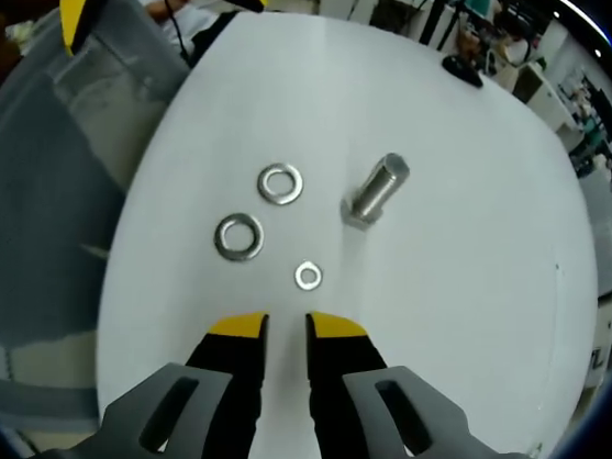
Depth to the small washer, please. Tell me briefly.
Roughly 15.4 centimeters.
Hey, how wide's the small washer? Tell me briefly.
About 1.9 centimeters, judging by the image.
Please report the distance between the lens and the large bolt. Tell me briefly.
It's 12.8 centimeters away.
